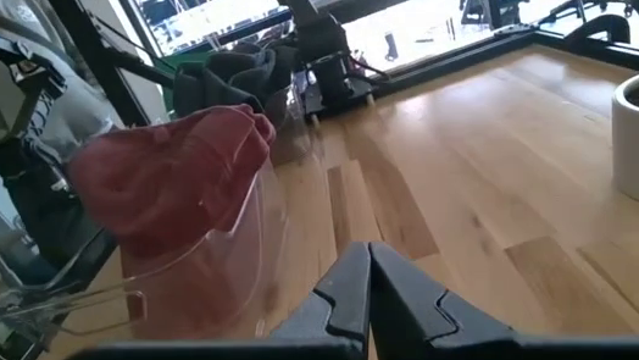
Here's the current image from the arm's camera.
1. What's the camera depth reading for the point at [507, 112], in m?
0.499
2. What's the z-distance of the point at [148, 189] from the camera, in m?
0.354
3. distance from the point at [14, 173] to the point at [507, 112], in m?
0.880
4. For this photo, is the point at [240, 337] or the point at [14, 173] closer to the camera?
point at [240, 337]
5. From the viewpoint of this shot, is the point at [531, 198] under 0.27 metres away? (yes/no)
No.
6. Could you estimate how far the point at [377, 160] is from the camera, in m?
0.512
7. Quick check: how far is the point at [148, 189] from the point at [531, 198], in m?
0.338
